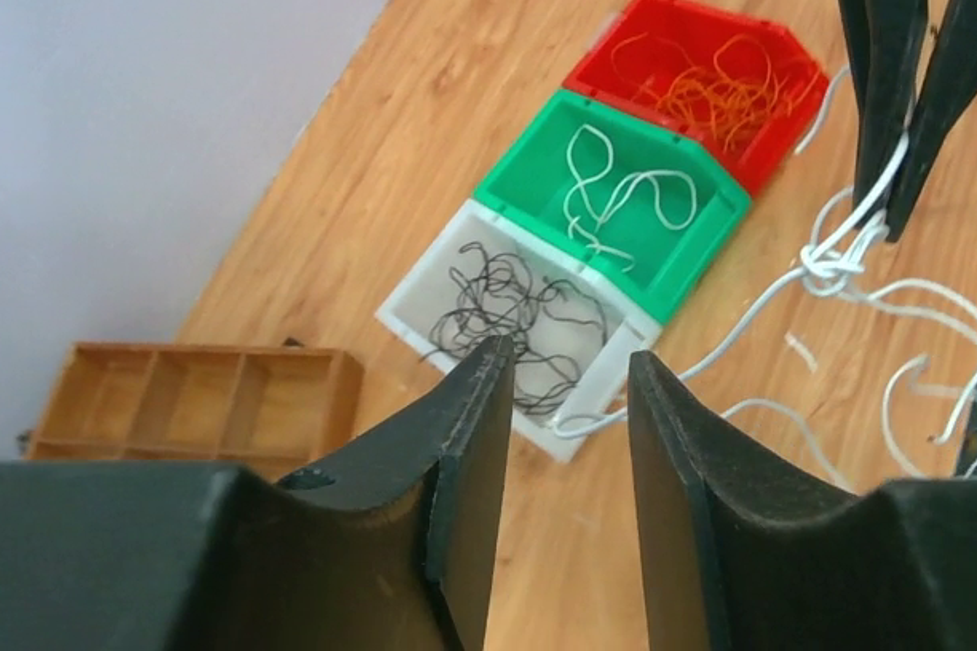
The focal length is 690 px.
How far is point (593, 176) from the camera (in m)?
0.603
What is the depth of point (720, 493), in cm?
7.3
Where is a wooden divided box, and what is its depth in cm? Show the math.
Pixel: (154, 402)
Opposite edges: (49, 400), (354, 417)
Apparent size = sqrt((354 - 49)^2 + (417 - 400)^2) = 305 px
Actual size ≈ 27.0 cm
Depth = focal length * actual size / apparent size = 690 * 27.0 / 305 = 61.1 cm
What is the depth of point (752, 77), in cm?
56.3
